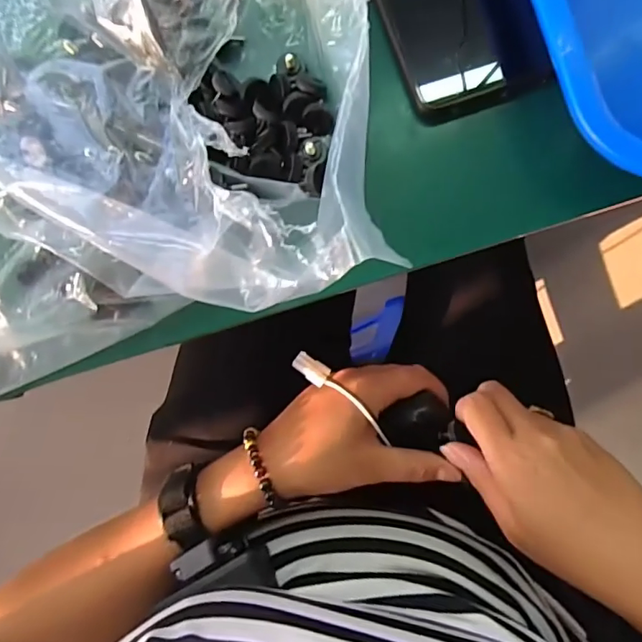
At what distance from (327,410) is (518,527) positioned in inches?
5.01

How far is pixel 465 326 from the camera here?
0.47 metres

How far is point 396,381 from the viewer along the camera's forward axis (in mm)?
358

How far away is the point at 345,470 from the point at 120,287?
7.38 inches

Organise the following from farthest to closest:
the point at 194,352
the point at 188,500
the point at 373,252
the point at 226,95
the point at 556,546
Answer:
the point at 194,352 → the point at 188,500 → the point at 556,546 → the point at 226,95 → the point at 373,252

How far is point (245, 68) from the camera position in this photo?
0.845 ft

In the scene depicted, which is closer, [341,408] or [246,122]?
[246,122]

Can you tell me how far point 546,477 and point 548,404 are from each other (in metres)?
0.19

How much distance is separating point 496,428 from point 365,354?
280 mm

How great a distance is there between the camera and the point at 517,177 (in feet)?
0.89

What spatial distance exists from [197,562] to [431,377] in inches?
7.38

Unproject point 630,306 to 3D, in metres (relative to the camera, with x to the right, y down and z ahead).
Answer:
(0.577, -0.034, 0.949)

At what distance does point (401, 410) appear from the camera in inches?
14.06

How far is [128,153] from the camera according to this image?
0.645 ft

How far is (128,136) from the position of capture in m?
0.20

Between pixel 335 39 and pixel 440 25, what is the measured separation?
5.7 centimetres

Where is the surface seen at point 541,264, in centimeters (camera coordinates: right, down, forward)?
(42.6, -11.4, 97.0)

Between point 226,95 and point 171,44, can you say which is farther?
point 226,95

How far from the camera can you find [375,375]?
0.36 m

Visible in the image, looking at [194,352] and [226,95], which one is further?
[194,352]

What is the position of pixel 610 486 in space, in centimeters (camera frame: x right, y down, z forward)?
(16.2, 8.9, 30.1)

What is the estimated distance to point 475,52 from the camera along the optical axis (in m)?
0.25

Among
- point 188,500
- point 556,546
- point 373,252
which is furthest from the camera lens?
point 188,500
